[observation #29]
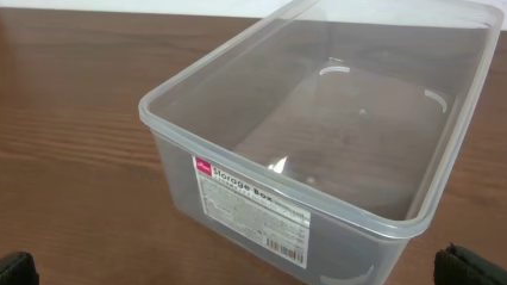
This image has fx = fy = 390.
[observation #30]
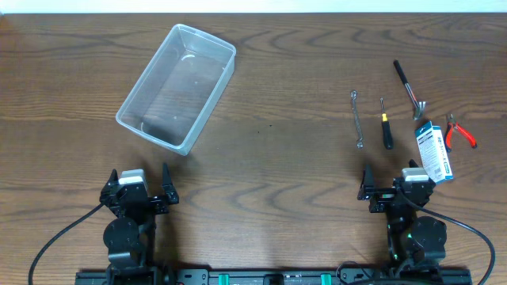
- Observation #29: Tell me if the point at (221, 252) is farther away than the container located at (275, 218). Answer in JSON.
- {"value": true}
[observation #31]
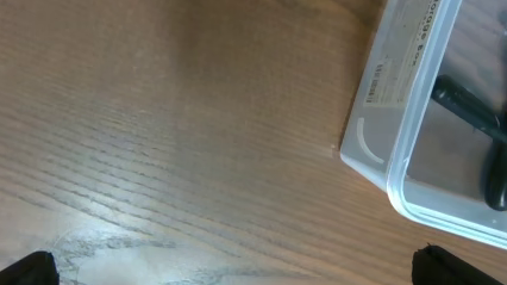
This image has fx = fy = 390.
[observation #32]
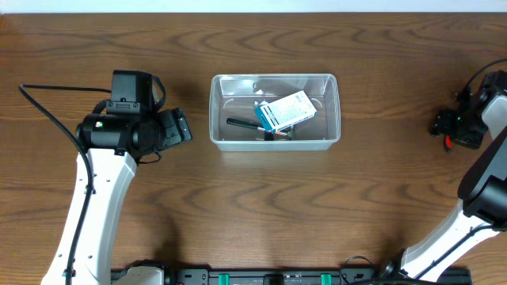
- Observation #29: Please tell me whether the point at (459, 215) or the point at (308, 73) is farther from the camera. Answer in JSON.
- {"value": "point at (308, 73)"}
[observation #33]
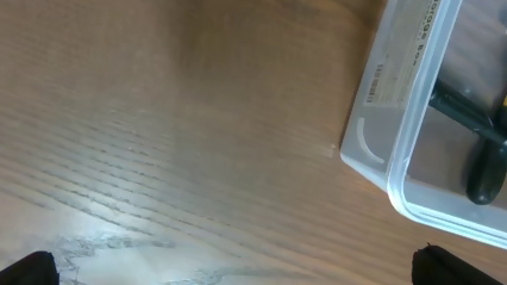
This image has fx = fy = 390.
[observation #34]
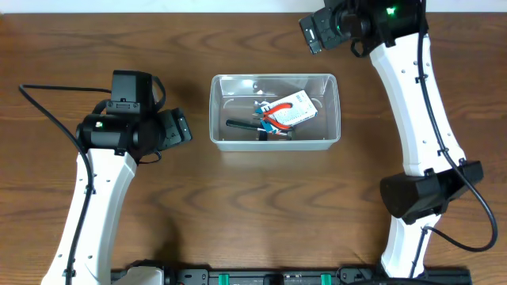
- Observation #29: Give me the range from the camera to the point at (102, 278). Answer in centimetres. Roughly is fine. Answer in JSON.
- {"value_cm": 27}
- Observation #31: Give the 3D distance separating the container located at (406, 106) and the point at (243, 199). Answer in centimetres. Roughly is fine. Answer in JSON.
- {"value_cm": 14}
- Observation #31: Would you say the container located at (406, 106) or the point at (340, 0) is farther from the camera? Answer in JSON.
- {"value": "point at (340, 0)"}
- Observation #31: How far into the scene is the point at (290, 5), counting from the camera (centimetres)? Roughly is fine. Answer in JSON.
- {"value_cm": 27}
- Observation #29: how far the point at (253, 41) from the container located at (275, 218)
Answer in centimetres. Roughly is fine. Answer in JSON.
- {"value_cm": 17}
